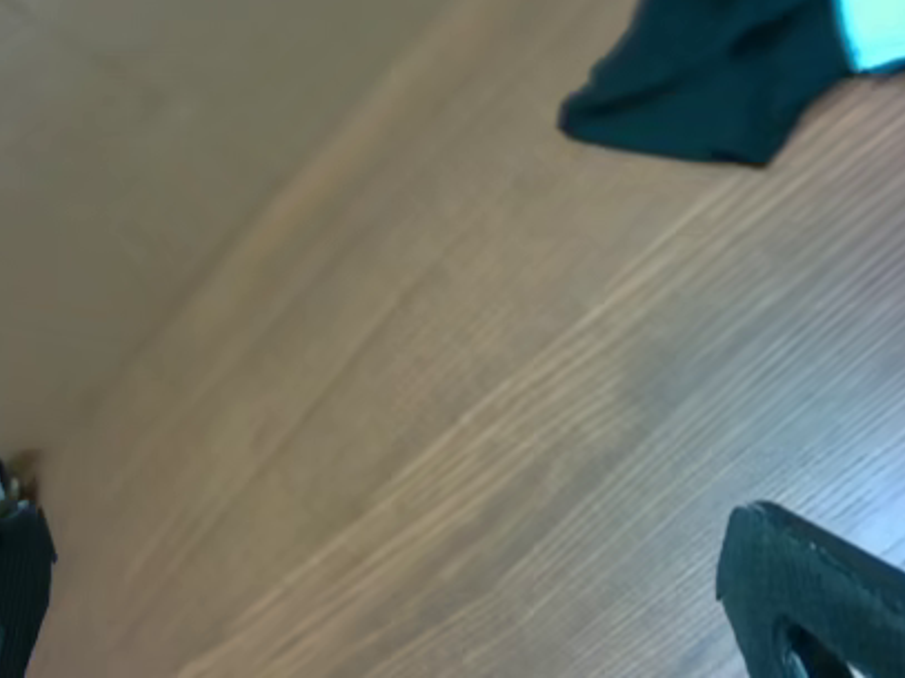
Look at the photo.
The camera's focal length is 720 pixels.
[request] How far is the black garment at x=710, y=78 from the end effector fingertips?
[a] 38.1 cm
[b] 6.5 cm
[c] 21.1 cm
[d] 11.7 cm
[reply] a
